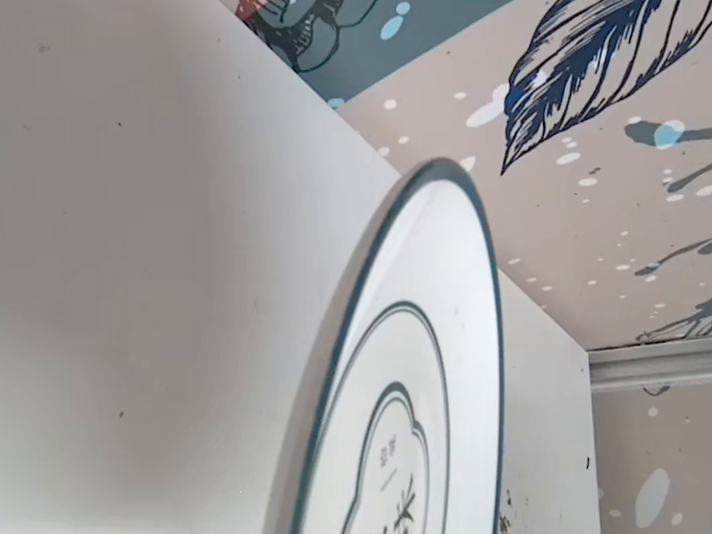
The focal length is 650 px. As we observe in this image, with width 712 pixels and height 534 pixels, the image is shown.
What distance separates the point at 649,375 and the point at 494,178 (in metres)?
0.44

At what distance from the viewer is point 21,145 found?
0.689 feet

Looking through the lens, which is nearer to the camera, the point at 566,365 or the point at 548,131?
the point at 548,131

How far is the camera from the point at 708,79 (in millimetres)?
436

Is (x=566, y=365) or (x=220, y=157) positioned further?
(x=566, y=365)

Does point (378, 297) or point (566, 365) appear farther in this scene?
point (566, 365)

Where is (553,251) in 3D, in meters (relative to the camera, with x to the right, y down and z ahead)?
(0.171, -0.010, 0.626)

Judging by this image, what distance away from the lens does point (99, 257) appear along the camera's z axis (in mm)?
229

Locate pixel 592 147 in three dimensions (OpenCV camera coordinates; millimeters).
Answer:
(157, -74, 493)

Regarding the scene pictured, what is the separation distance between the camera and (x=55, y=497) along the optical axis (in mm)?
194

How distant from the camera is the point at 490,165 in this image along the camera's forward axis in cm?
50.1

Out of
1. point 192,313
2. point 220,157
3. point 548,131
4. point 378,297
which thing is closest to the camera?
point 378,297

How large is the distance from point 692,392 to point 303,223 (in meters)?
0.63

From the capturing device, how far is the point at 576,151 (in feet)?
1.62

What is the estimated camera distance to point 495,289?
22.4 cm

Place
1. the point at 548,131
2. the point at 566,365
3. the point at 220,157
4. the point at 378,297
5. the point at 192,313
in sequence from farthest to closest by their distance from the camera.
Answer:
the point at 566,365 → the point at 548,131 → the point at 220,157 → the point at 192,313 → the point at 378,297

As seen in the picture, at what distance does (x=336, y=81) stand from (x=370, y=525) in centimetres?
30.4

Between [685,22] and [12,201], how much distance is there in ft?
1.17

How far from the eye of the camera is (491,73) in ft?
1.38

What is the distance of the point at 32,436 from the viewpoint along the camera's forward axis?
191 mm

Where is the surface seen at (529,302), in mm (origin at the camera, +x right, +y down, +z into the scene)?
(160, 35, 659)

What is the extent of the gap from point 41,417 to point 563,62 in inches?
13.65

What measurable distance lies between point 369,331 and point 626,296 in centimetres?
62.5
